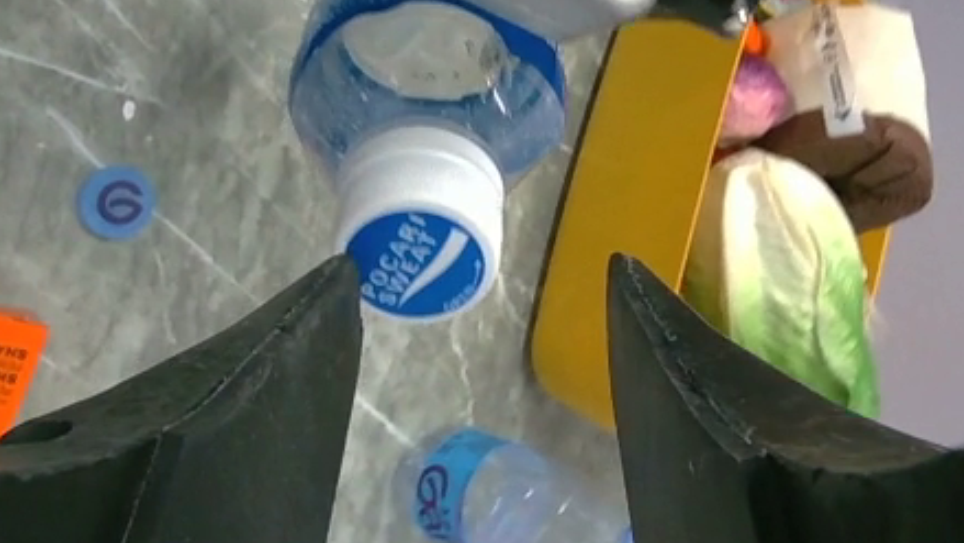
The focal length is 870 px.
Does going left move the gripper away from the blue label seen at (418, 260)?
(A) No
(B) Yes
Answer: A
Are the fingers to the right of the blue cap seen at (115, 194)?
(A) No
(B) Yes
Answer: B
how far and which way, in camera directions (left/right, up/down, forward/back), is the bottle seen at (482, 495) from the blue label seen at (418, 260)?
(A) 0.1 cm right, then 15.0 cm up, then 28.8 cm forward
(B) 0.1 cm right, then 15.0 cm down, then 28.8 cm forward
Answer: B
If the robot picked up the blue cap seen at (115, 194), which way would it have to carry it in the image to reach the bottle, down or up?
(A) up
(B) down
Answer: B
